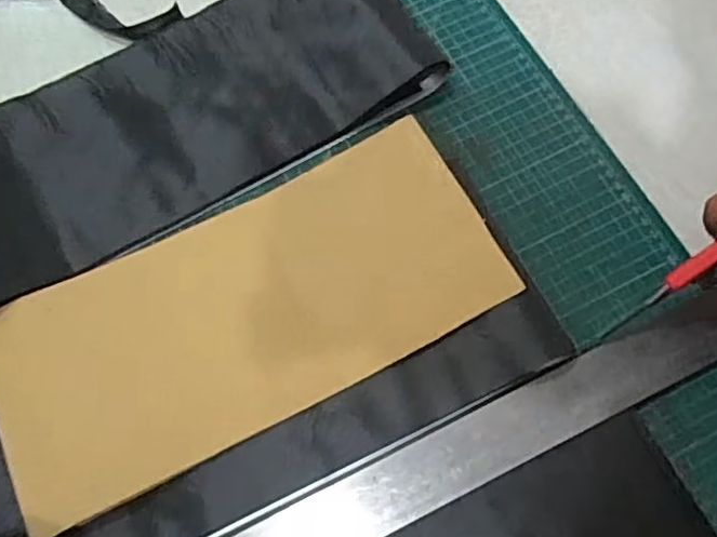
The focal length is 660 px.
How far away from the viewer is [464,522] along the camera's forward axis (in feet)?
1.24

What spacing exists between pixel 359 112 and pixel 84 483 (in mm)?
295

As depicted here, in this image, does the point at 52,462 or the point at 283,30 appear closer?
the point at 52,462

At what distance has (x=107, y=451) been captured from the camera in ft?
1.25

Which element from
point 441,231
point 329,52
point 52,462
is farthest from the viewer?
point 329,52

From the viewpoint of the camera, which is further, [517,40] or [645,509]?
[517,40]

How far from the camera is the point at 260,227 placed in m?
0.44

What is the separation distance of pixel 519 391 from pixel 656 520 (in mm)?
101

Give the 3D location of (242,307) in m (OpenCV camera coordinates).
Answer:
(-0.075, 0.025, 0.424)

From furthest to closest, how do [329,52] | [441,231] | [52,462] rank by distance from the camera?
[329,52]
[441,231]
[52,462]

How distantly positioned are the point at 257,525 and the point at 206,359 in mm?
102

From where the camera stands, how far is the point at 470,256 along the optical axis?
1.372 ft

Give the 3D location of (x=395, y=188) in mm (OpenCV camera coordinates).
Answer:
(24, -54, 440)

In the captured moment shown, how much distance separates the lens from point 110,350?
1.323 ft

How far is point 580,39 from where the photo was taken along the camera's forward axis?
0.50 meters

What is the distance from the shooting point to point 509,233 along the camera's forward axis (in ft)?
1.46

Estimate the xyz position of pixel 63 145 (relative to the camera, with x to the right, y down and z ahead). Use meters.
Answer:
(-0.206, -0.086, 0.447)

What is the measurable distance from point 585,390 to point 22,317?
1.142ft

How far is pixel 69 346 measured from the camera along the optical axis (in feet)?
1.32

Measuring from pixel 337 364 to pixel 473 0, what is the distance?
302 millimetres

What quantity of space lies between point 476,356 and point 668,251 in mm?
151

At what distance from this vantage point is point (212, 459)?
0.39 m

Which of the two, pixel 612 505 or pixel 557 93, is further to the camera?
pixel 557 93
